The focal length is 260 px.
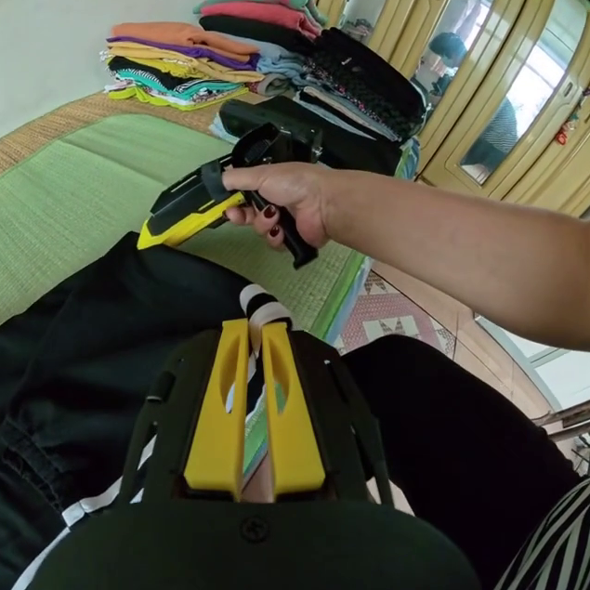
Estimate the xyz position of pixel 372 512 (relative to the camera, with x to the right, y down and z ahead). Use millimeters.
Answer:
(20, 48, 45)

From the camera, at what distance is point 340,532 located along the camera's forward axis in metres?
0.04

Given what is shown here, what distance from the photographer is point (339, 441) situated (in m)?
0.07

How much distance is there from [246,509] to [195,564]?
1.7 cm

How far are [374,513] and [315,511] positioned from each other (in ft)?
0.05

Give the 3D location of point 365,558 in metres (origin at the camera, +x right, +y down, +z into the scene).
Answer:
(0.018, 0.053, 0.035)

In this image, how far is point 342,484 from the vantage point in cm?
5.6

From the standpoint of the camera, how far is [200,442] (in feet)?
0.21

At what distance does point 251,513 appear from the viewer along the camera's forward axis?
0.04m

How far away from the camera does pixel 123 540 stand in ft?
0.10

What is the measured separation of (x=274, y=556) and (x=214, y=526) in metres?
0.01

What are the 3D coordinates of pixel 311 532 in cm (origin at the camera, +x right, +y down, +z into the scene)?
(0.6, 4.9, 4.0)

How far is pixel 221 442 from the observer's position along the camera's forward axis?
2.53 inches

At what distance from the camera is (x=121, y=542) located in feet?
0.10

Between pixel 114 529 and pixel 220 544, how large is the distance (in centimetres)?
2.4

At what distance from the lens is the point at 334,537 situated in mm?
39
